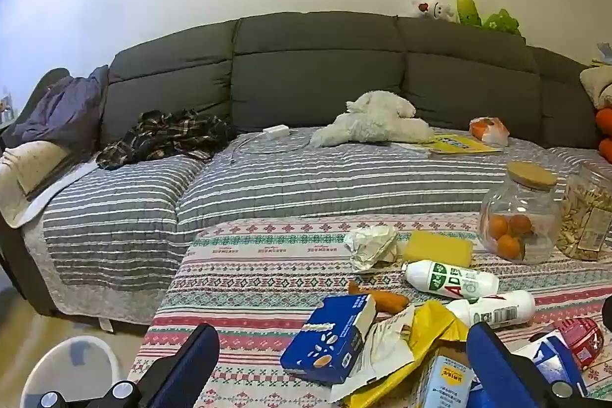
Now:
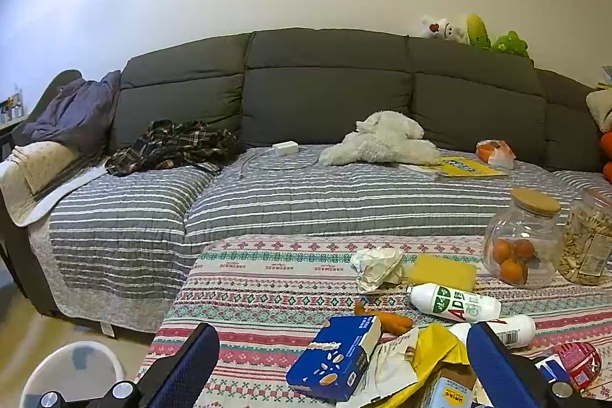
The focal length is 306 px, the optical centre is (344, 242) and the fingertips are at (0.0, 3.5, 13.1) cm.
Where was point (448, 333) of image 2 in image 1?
[445, 310]
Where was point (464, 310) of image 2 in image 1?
[461, 287]
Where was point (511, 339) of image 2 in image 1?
[510, 315]
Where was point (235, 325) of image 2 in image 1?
[228, 310]
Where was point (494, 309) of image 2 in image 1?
[492, 285]
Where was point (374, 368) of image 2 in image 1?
[370, 348]
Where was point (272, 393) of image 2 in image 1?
[267, 378]
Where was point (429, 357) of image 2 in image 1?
[426, 335]
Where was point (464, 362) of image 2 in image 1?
[462, 340]
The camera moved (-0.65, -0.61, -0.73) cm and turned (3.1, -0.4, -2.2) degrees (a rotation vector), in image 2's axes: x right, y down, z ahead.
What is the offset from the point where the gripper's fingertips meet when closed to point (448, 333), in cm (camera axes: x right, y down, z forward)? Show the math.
In image 1: (445, 310)
Lens distortion: small
With the camera's turn undone = (445, 310) rotated by (-3.1, 0.4, 2.2) degrees = (446, 332)
Disparity in x = 446 − 448 = -2 px, too small to triangulate
Depth ≈ 24.5 cm
Right of the camera ≈ 9.0 cm
Down from the camera ≈ 7.9 cm
From the fingertips = (right, down, depth) − fingertips = (9.0, 7.9, 24.5) − (0.0, 3.5, 13.1) = (9.0, 4.4, 11.4) cm
Is that point where the fingertips would close? no
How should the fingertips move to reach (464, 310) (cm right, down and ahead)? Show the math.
In image 1: (461, 287)
Lens distortion: small
With the camera's turn undone = (461, 287) rotated by (-3.1, 0.4, 2.2) degrees = (462, 309)
Disparity in x = 462 − 464 = -2 px, too small to triangulate
Depth ≈ 32.6 cm
Right of the camera ≈ 13.8 cm
Down from the camera ≈ 7.9 cm
From the fingertips = (right, down, depth) − fingertips = (13.8, 7.9, 32.6) − (0.0, 3.5, 13.1) = (13.8, 4.4, 19.5) cm
Is that point where the fingertips would close? no
